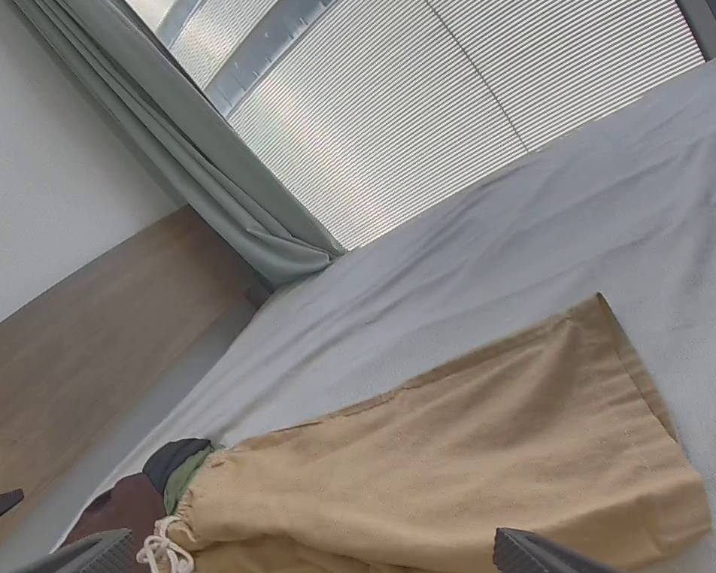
pixel (665, 242) depth value:
325 millimetres
true distance pixel (490, 459) to pixel (287, 280):
1173 millimetres
pixel (640, 375) camera distance:
227 millimetres
3D dist pixel (219, 150) to pixel (665, 242):
1210 millimetres
